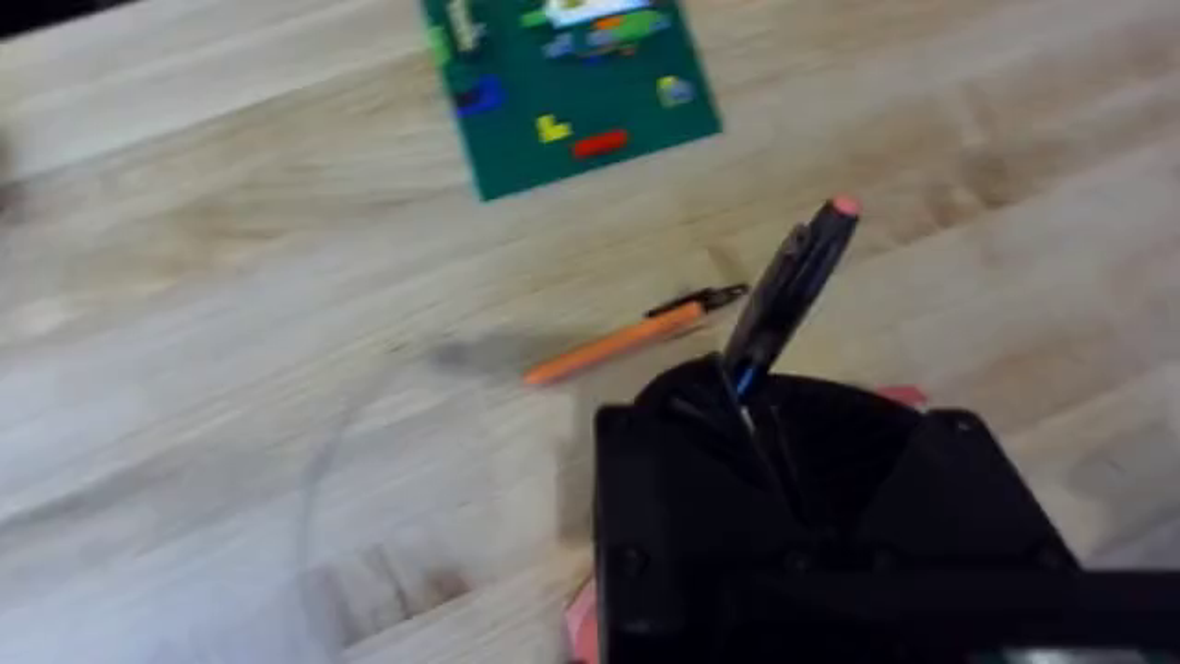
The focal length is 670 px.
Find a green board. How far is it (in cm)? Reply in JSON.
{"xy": [596, 91], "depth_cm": 42.7}
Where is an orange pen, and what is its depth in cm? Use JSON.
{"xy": [686, 310], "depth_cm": 40.6}
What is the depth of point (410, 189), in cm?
41.3
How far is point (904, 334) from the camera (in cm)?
42.3
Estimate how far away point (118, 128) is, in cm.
40.5
